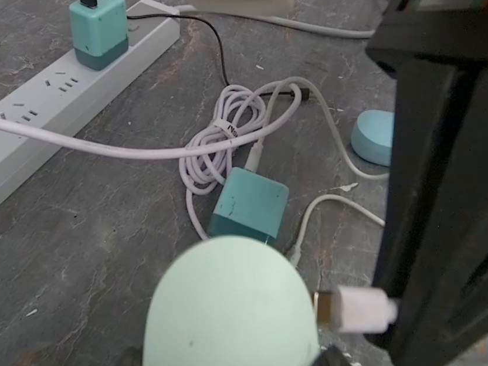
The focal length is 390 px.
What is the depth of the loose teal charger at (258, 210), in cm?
24.2
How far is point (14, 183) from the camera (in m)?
0.27
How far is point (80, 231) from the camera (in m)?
0.26
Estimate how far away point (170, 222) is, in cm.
26.9
